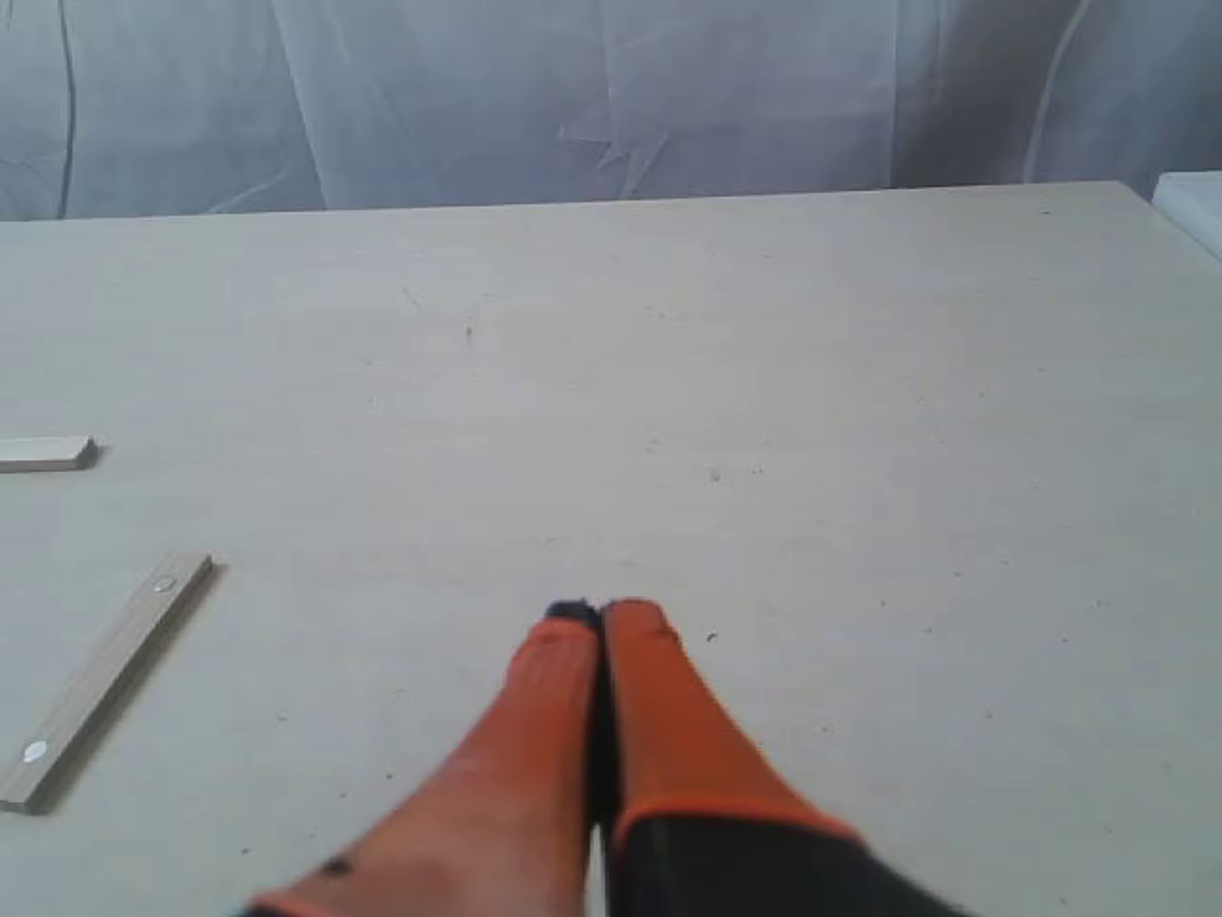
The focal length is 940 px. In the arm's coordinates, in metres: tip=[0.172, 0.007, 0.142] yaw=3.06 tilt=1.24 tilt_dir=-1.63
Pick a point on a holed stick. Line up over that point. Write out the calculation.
Holed stick: pixel (107, 681)
Spot straight below the gripper: below the picture
Offset right in the picture ≈ -0.185 m
Offset up in the picture ≈ 0.130 m
Picture right, in the arm's axes = (cos(yaw), sin(yaw)) = (cos(3.06), sin(3.06)) = (-0.997, 0.082)
Picture up, in the arm's axes = (-sin(yaw), cos(yaw)) = (-0.082, -0.997)
Move = offset right · picture right + offset up · picture up = -0.185 · (-0.997, 0.082) + 0.130 · (-0.082, -0.997) = (0.174, -0.145) m
New position = tip + move = (0.172, 0.007) + (0.174, -0.145) = (0.346, -0.138) m
Distance to move = √(0.174² + (-0.145)²) = 0.226 m
Lined up already (within 0.02 m)? 0.226 ≥ 0.02, so no
